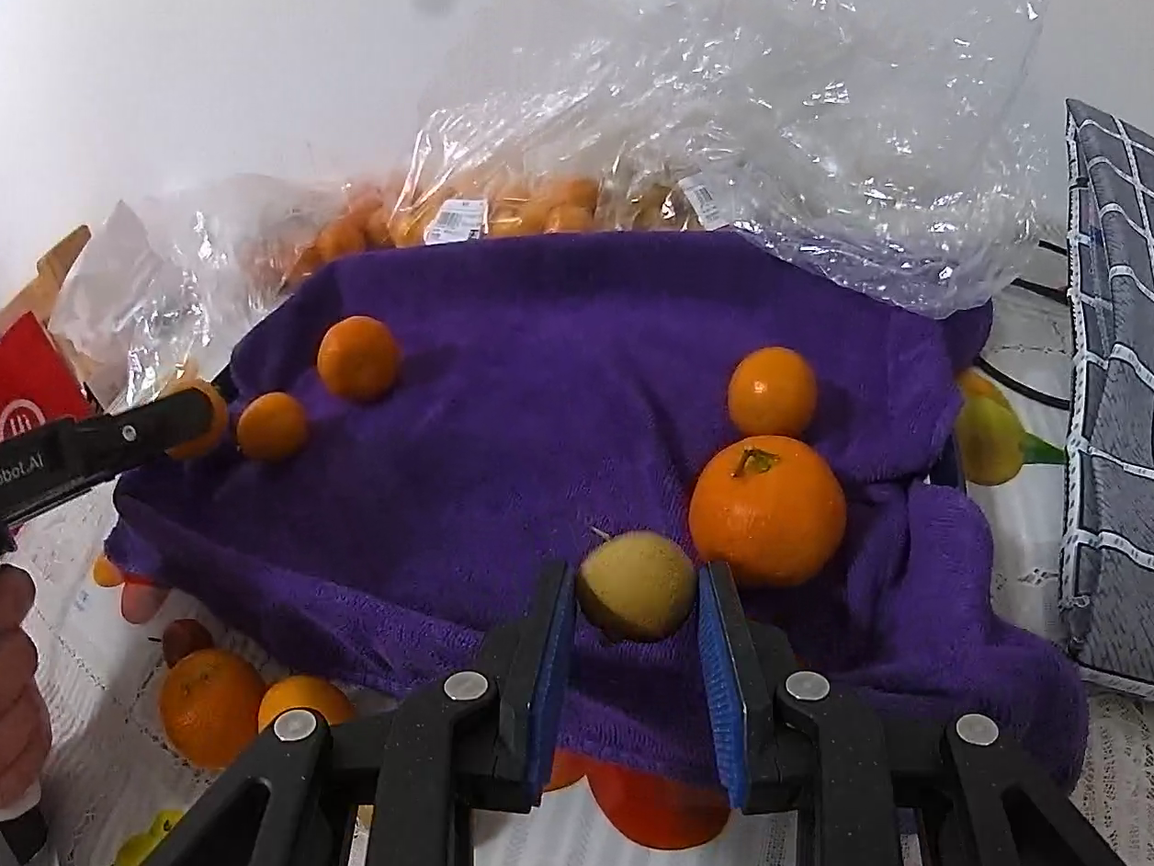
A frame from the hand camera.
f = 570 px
Question: Once the photo is flipped left to right, which side of the frame holds the big orange near 766,507, left or right?
[A] left
[B] right
Answer: A

Question: Where should a robot be, left or right of the big orange near 766,507, to pull it away from the side edge of the picture it's nearest?
[A] left
[B] right
Answer: A

